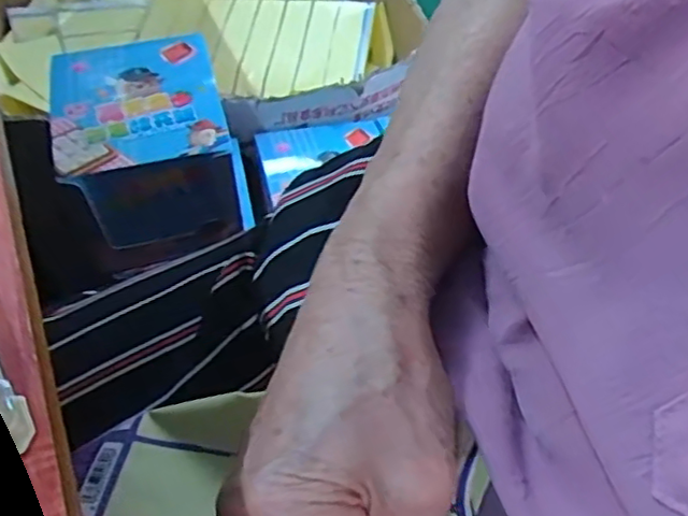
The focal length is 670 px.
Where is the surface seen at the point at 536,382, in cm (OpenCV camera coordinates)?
(5.7, 3.6, 19.7)

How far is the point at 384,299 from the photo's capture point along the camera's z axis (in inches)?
7.97

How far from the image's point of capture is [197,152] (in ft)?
1.835

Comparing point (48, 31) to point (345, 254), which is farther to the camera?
point (48, 31)

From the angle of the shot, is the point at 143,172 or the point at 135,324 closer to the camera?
the point at 135,324

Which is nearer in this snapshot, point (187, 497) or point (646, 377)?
point (646, 377)

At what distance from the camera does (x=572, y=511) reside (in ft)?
0.601

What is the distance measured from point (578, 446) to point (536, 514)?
0.024m

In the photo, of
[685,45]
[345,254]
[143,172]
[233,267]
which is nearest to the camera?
[685,45]

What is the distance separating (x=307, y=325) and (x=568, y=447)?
0.083 m

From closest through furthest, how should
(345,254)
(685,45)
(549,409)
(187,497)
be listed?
(685,45) < (549,409) < (345,254) < (187,497)

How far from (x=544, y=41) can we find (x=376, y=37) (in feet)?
2.628

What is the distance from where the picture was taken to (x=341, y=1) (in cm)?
96.3

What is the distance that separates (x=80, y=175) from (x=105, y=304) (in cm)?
23.3

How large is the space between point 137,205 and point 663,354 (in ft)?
1.635

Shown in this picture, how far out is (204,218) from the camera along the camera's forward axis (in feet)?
2.030

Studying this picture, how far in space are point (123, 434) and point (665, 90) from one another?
10.30 inches

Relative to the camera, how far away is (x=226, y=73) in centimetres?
90.7

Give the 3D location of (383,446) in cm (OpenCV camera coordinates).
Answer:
(1.1, 5.1, 18.2)

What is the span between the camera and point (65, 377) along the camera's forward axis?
32.9 centimetres

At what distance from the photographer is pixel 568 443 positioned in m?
0.187

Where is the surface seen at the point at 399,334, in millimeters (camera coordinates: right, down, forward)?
(16, 22, 195)

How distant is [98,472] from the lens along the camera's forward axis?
0.297 m
